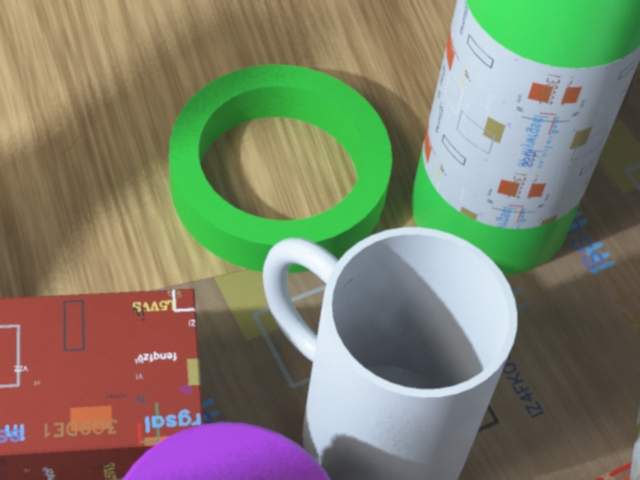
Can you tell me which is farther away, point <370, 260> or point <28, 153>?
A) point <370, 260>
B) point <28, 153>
B
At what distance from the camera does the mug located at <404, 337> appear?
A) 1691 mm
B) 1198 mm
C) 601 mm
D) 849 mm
C
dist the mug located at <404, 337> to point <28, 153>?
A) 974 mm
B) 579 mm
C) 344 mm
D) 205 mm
D
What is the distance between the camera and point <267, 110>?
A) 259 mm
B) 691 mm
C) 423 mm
B
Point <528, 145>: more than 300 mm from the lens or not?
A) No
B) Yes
B
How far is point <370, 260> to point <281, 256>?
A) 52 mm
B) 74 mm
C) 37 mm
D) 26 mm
C
